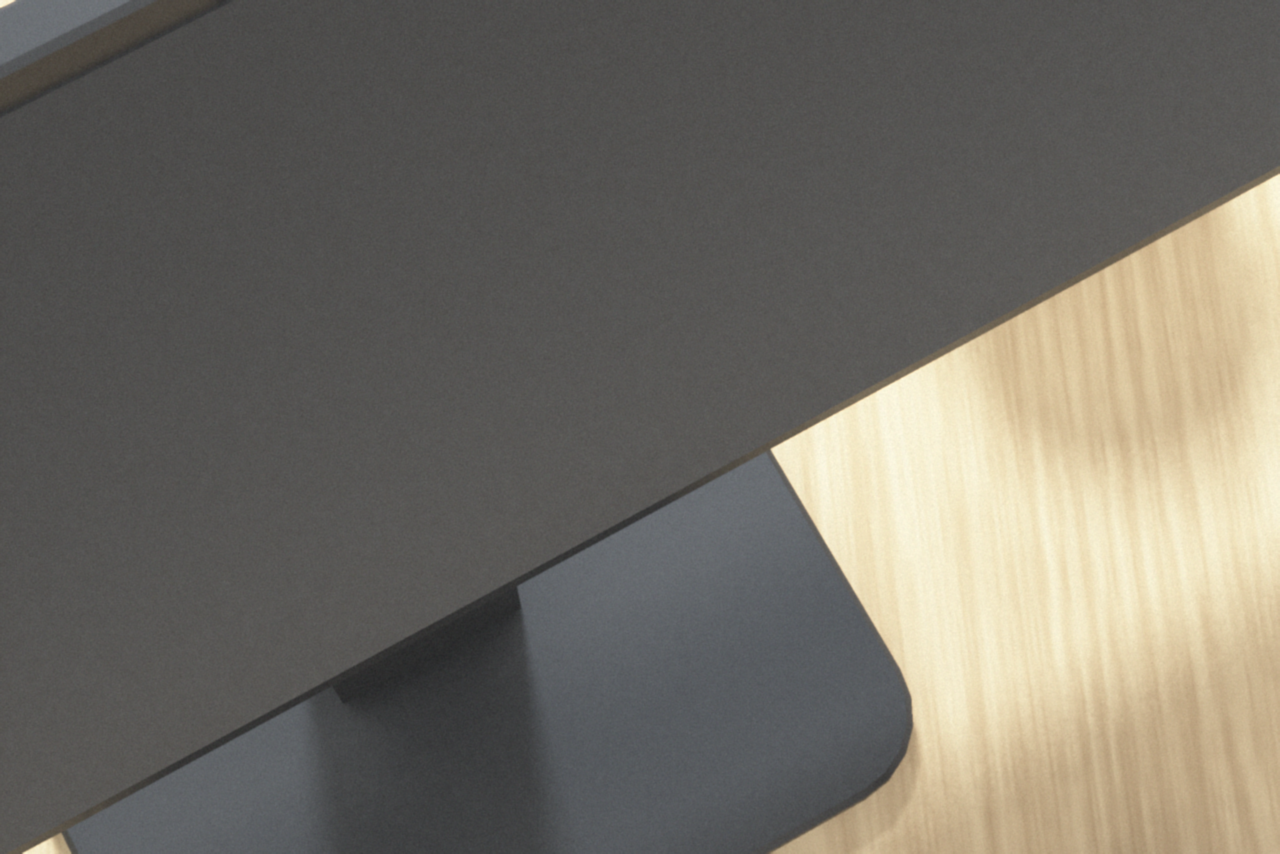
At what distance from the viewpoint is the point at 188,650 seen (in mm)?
571

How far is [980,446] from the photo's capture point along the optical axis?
77.1 centimetres

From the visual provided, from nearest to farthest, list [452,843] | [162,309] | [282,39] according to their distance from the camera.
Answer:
[282,39], [162,309], [452,843]

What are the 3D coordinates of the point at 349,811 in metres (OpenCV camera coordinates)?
(-0.078, 0.103, 0.733)

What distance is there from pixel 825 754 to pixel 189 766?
17.2 centimetres

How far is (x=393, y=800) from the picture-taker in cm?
73.4

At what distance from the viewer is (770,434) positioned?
2.195ft

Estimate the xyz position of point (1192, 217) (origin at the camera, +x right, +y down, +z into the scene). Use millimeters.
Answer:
(141, -54, 698)

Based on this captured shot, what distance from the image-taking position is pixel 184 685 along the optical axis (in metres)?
0.59

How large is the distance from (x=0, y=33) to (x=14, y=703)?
0.25 m

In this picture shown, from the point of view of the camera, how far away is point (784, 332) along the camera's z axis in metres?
0.59

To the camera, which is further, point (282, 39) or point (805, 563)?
point (805, 563)

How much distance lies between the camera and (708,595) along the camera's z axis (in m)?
0.75

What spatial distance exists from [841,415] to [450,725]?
141mm

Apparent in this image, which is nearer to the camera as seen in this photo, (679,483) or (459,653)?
(679,483)

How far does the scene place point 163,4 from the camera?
12.46 inches

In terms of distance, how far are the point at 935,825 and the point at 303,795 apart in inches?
6.74

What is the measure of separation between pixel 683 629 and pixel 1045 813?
0.11 m

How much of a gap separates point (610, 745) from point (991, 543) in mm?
122

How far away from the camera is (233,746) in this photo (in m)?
0.74

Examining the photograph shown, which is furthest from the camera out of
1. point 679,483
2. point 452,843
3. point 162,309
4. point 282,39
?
point 452,843

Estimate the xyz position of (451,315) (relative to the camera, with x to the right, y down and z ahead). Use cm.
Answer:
(-3.2, -1.9, 46.6)

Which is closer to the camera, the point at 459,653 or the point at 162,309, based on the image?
the point at 162,309
